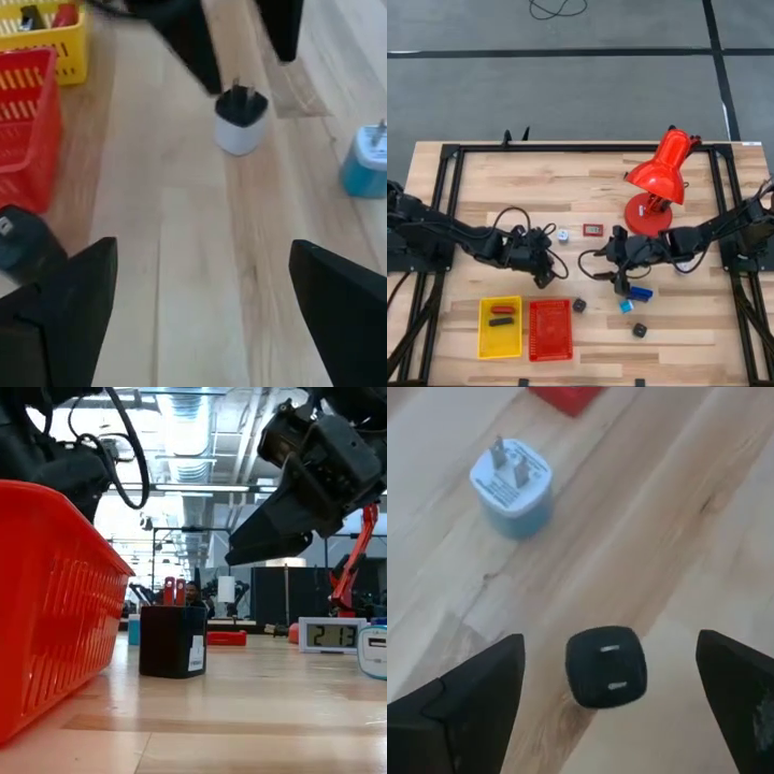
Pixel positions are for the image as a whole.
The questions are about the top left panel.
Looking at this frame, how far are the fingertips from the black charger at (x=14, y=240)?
11.1 centimeters

